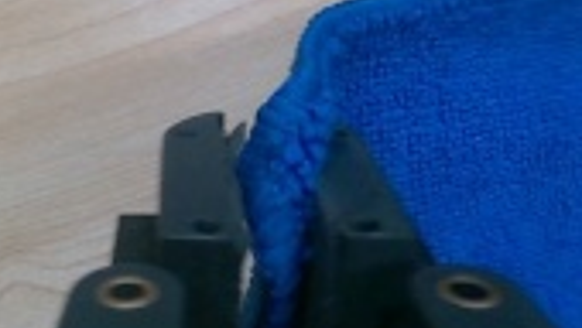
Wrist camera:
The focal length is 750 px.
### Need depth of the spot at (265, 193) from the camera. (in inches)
3.8 in

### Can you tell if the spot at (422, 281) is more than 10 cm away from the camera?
no

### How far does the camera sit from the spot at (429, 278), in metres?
0.077 m

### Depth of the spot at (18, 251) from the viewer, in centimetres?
16.3 cm

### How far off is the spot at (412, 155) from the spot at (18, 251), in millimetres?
94 mm

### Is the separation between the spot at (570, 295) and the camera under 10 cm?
no

